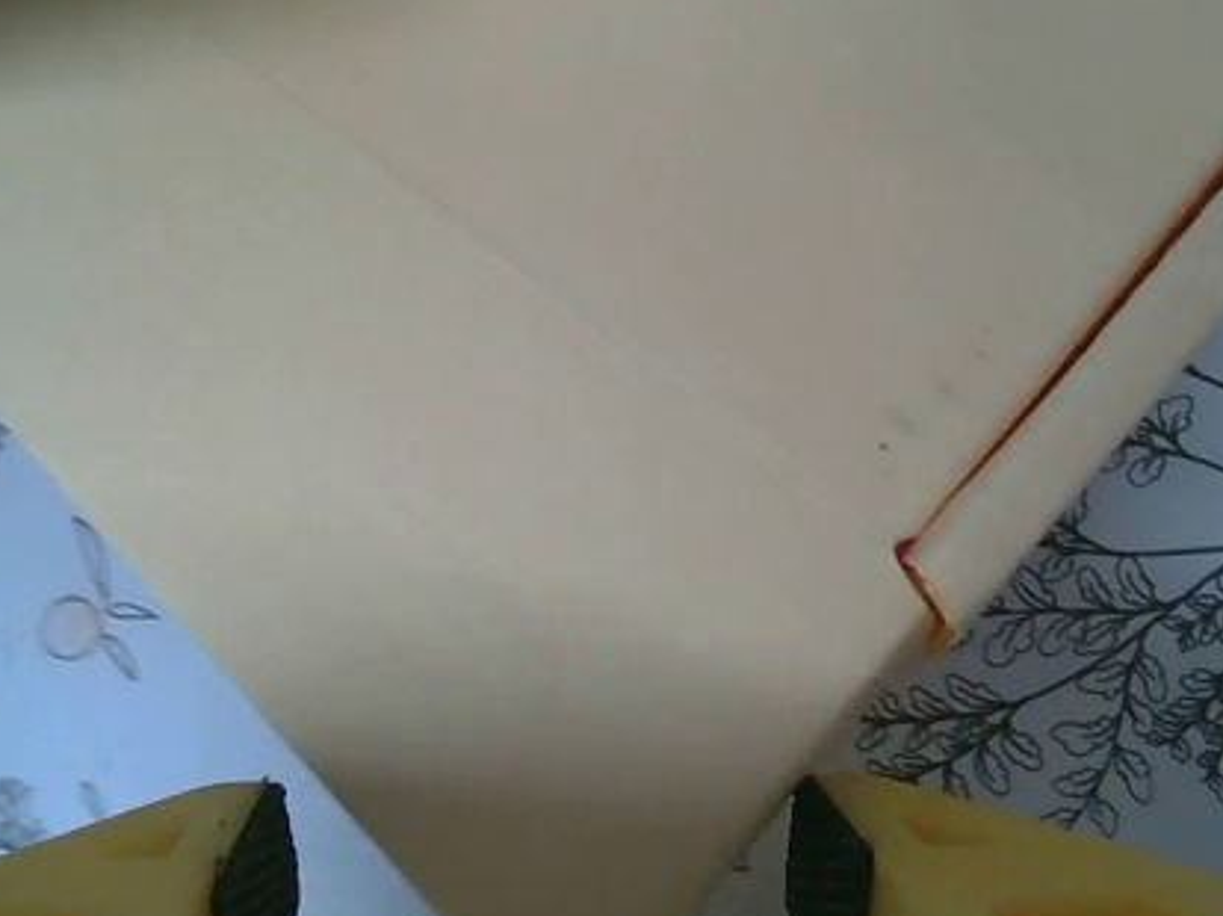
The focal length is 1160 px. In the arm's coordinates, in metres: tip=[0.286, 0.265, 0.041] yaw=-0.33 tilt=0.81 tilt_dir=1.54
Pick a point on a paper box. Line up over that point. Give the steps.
Paper box: at (550, 276)
Where the gripper would land: (543, 831)
Offset right in the picture ~ 0.007 m
Offset up in the picture ~ 0.042 m
Picture right, in the arm's axes = (cos(yaw), sin(yaw)) = (cos(-0.33), sin(-0.33)) = (0.946, -0.324)
Picture up, in the arm's axes = (-sin(yaw), cos(yaw)) = (0.324, 0.946)
Move = offset right * picture right + offset up * picture up = 0.007 * (0.946, -0.324) + 0.042 * (0.324, 0.946) = (0.020, 0.037) m
Target = tip + move = (0.286, 0.265) + (0.020, 0.037) = (0.306, 0.302) m
Length of the move = sqrt(0.020**2 + 0.037**2) = 0.042 m
Lined up before moving (within 0.02 m)? 0.042 >= 0.02, so no
